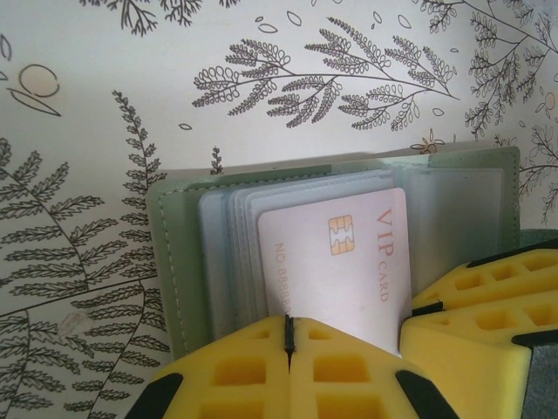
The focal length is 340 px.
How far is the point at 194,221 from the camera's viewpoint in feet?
0.30

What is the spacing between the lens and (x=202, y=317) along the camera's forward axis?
0.305ft

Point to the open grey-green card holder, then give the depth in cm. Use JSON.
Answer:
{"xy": [179, 263], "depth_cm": 9.0}

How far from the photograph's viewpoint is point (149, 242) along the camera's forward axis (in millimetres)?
90

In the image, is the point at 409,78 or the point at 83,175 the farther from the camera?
the point at 409,78

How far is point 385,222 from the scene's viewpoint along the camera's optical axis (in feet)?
0.37

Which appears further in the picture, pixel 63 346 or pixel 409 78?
pixel 409 78

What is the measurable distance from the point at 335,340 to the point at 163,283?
47 mm

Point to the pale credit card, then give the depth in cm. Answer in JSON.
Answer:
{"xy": [336, 263], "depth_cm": 10.3}

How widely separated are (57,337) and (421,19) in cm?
15.8

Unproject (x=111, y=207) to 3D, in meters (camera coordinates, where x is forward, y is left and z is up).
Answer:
(0.085, 0.043, 0.001)

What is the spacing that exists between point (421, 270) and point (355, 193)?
4.9 centimetres

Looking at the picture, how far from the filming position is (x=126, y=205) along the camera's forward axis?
0.09m

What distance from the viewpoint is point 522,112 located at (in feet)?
0.54

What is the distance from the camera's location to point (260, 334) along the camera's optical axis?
0.08 metres

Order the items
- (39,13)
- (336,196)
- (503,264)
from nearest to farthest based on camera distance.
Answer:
(39,13) < (336,196) < (503,264)

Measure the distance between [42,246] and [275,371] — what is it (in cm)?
6.1

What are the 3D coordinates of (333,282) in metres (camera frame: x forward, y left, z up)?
(0.103, -0.016, -0.022)

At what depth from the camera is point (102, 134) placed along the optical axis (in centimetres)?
8.3
